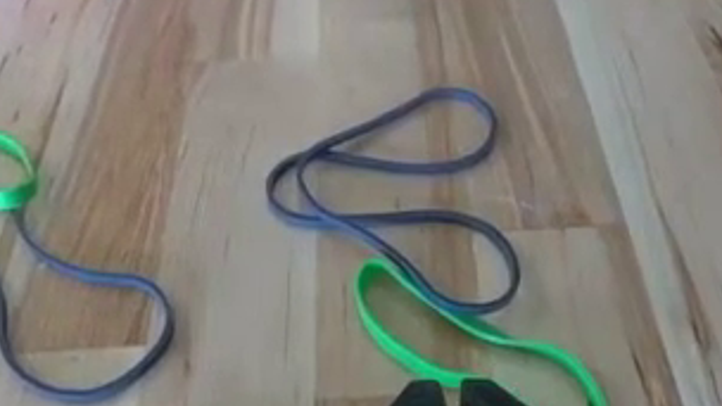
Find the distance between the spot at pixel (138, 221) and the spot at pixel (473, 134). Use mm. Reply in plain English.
The Euclidean distance from the spot at pixel (138, 221) to the spot at pixel (473, 134) measures 105 millimeters.
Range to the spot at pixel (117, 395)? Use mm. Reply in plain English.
Seen from the camera, the spot at pixel (117, 395) lies at a depth of 189 millimeters.
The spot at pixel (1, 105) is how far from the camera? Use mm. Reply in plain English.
The distance between the lens and the spot at pixel (1, 105) is 270 millimeters.
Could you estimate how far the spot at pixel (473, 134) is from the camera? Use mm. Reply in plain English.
The estimated depth of the spot at pixel (473, 134) from the camera is 245 millimeters.
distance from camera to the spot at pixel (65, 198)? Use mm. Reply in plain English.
The distance between the lens and the spot at pixel (65, 198) is 237 millimeters.
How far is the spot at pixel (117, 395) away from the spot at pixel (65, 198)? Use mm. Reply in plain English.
In the real scene, the spot at pixel (117, 395) and the spot at pixel (65, 198) are separated by 75 millimeters, point to point.
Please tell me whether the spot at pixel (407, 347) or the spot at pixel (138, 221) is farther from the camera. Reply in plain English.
Of the spot at pixel (407, 347) and the spot at pixel (138, 221), the one with the larger depth is the spot at pixel (138, 221).
